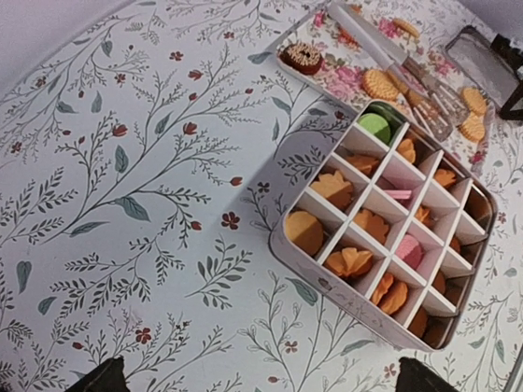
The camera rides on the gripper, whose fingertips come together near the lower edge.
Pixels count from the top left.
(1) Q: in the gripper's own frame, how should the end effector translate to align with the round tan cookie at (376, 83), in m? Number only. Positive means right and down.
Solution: [0.139, -0.088]
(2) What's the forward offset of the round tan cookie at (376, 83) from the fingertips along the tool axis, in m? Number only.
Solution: 0.320
